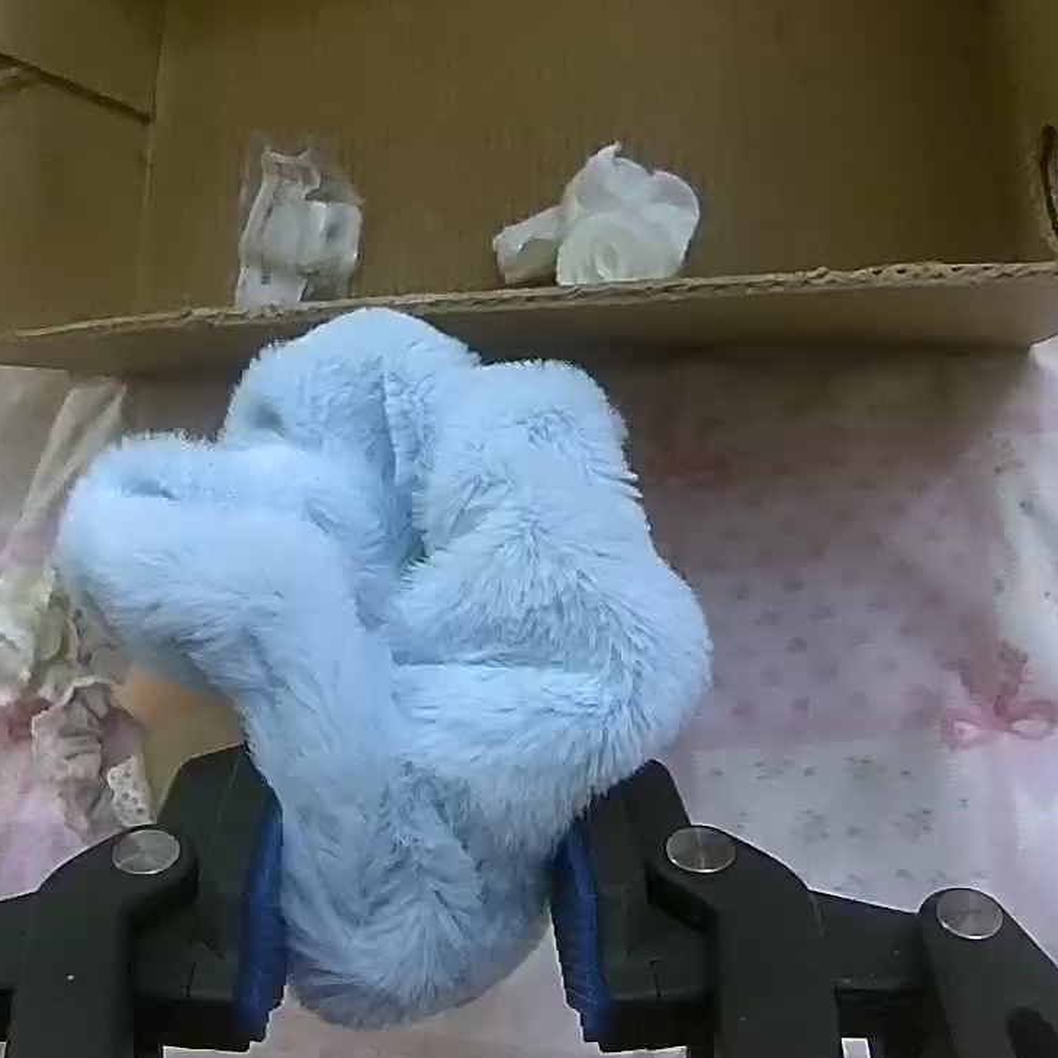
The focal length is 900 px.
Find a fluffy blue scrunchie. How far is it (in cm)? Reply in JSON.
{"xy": [382, 484], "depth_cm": 11.5}
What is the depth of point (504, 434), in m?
0.102
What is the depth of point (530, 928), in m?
0.087
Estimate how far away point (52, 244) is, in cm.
26.4
